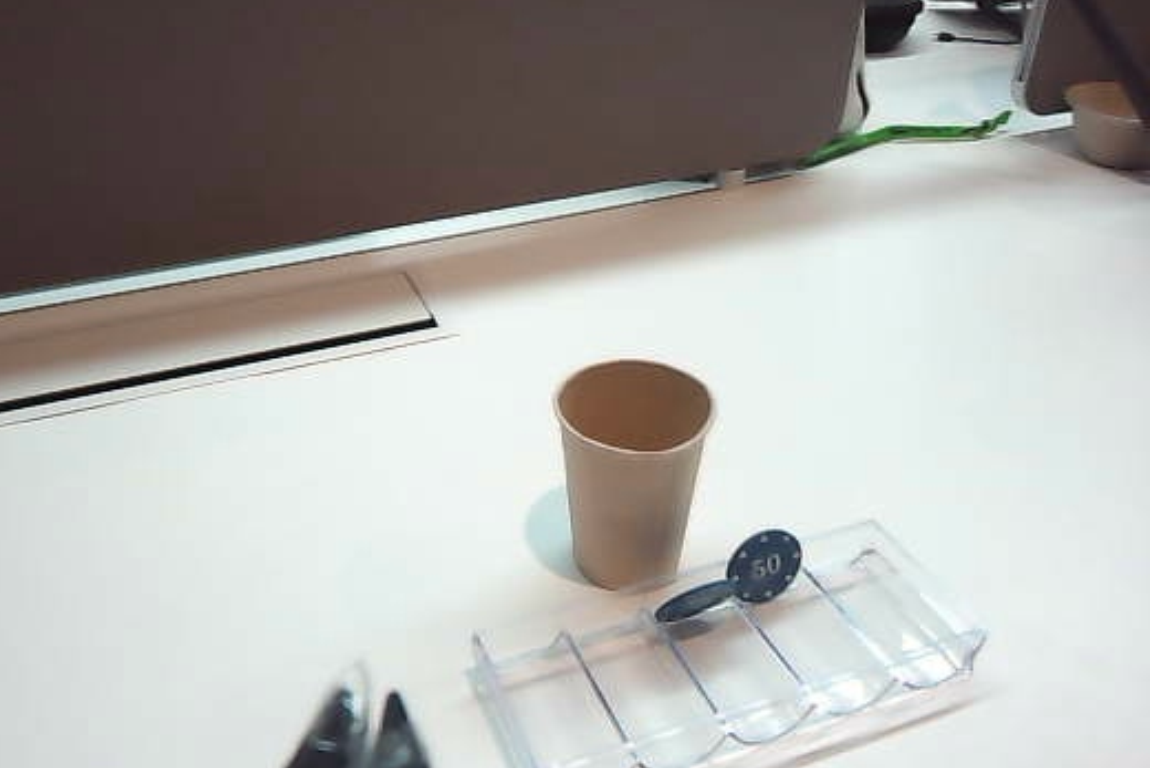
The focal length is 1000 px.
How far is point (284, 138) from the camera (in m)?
0.731
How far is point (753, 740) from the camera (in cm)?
40.6
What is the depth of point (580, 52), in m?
0.773
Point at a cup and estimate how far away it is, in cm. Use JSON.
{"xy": [635, 417], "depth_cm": 49.4}
